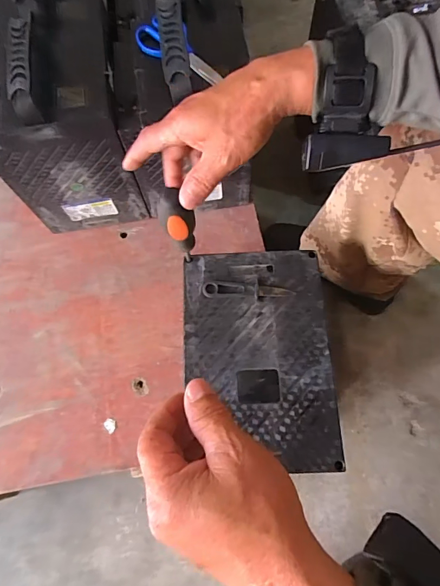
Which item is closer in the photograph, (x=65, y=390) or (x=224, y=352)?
(x=224, y=352)

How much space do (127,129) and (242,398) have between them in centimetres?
35.7

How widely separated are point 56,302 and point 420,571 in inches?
23.67

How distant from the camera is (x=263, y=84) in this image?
0.305 m

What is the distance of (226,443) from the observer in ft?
0.808

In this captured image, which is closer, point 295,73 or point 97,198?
point 295,73

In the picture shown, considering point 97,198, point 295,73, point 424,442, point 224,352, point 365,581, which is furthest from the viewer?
point 424,442

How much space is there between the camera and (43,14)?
1.652 ft

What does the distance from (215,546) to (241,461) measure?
43mm

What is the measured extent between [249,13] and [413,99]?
872mm

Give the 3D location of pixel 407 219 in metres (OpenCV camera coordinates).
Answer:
(0.194, -0.078, 0.420)

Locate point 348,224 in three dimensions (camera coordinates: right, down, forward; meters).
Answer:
(0.168, -0.092, 0.531)

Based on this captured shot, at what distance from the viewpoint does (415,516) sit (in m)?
0.680

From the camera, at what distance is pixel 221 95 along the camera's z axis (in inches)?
12.44

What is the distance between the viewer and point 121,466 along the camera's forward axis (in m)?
0.607

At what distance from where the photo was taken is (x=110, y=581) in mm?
655

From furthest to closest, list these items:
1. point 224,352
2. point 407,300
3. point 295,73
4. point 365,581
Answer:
point 407,300, point 224,352, point 295,73, point 365,581

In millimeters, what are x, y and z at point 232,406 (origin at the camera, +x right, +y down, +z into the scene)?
(14, 129, 479)

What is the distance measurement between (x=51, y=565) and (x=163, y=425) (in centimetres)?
56.9

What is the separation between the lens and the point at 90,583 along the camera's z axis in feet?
2.150

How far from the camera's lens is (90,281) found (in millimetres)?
689

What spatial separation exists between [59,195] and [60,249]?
0.126m

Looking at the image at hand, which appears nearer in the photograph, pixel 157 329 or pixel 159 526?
pixel 159 526
